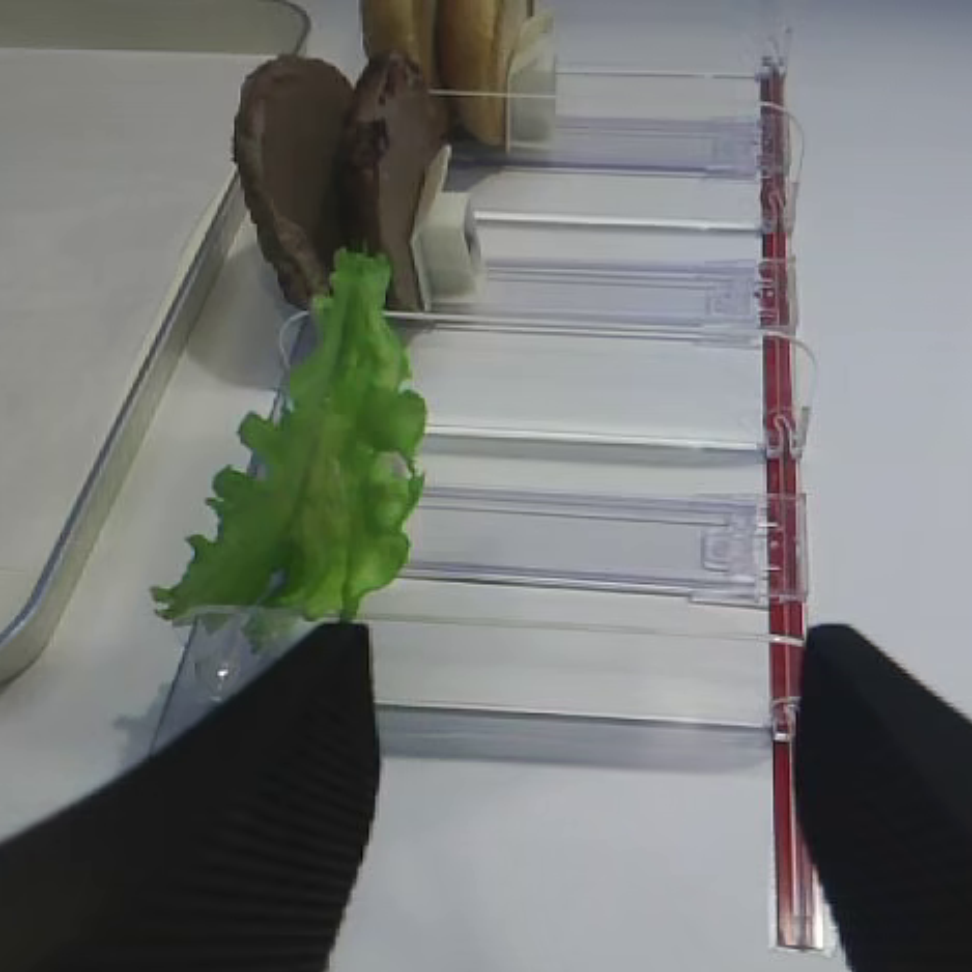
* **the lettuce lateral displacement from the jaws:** left: 6.4 centimeters
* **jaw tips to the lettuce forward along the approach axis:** 12.1 centimeters
